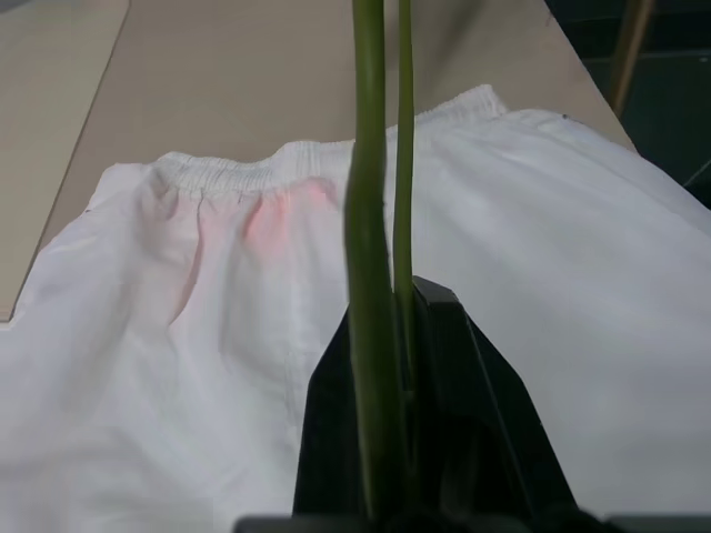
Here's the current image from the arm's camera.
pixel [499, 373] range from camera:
6.7 cm
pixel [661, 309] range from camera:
17.4 cm
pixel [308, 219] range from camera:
23.6 cm
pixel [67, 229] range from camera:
27.3 cm
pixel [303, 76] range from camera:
32.4 cm
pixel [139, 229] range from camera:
26.3 cm
